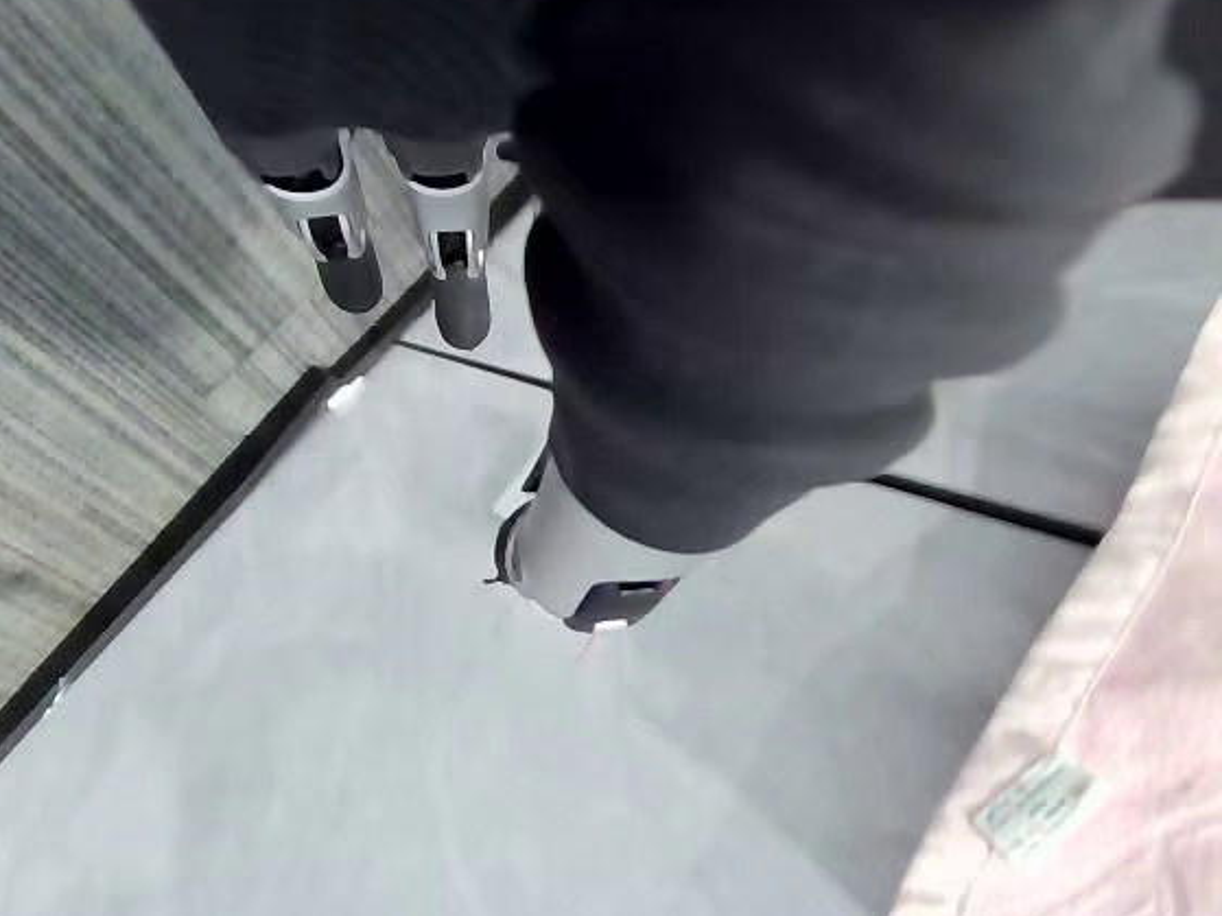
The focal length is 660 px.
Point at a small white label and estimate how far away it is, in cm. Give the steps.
Location: (1043, 803)
Edges: (994, 848), (1080, 770)
Apparent size = √((1080 − 994)² + (848 − 770)²) = 116 px
True size ≈ 3.9 cm
Distance from the camera = focal length × true size / apparent size = 660 × 3.9 / 116 = 22.2 cm
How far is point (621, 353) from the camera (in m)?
0.078
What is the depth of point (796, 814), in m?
0.255
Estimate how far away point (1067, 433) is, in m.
0.297
